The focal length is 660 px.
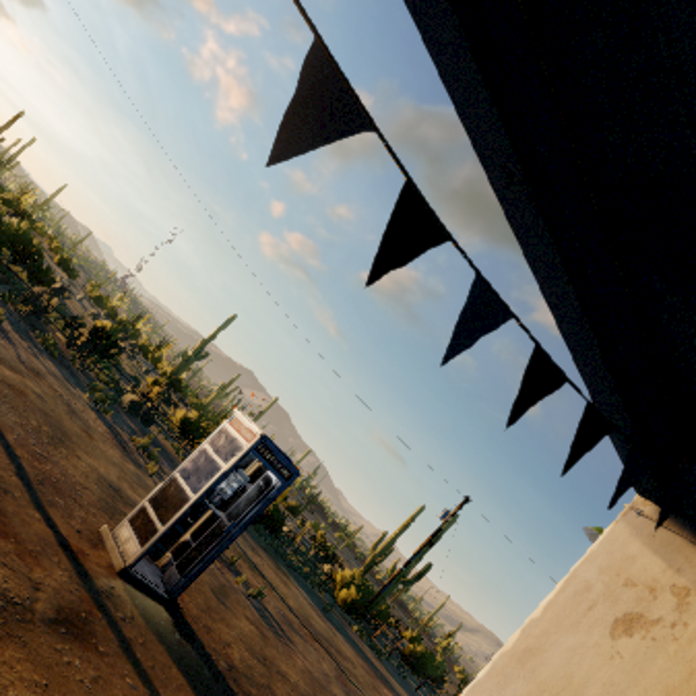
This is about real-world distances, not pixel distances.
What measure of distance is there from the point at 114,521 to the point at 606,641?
8902 millimetres

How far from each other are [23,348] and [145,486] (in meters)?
4.90

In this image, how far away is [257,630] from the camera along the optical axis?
1275cm

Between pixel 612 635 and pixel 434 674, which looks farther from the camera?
pixel 434 674

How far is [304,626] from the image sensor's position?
59.8 ft

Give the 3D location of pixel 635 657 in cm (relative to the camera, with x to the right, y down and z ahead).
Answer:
(157, 172, 356)

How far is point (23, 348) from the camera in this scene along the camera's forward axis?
1661 centimetres

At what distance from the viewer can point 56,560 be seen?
732 centimetres

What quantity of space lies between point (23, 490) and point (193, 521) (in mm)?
2470

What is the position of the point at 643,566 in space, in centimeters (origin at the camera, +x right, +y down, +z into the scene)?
(175, 132, 389)

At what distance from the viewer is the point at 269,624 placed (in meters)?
14.3

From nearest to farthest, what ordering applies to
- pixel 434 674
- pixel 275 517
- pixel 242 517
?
pixel 242 517 < pixel 275 517 < pixel 434 674

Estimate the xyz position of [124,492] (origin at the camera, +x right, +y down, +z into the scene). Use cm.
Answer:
(-453, 298, 1306)

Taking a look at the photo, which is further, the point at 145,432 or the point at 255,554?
the point at 145,432

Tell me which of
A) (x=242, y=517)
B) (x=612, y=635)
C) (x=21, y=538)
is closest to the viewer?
(x=612, y=635)

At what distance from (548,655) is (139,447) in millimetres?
16504

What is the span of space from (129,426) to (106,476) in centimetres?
884

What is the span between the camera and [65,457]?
37.2 ft

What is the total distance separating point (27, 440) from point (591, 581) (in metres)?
9.04

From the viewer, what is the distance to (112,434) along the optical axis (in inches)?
677

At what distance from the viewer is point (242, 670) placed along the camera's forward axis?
381 inches

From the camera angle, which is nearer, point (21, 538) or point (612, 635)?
point (612, 635)

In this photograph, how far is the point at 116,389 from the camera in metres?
25.4
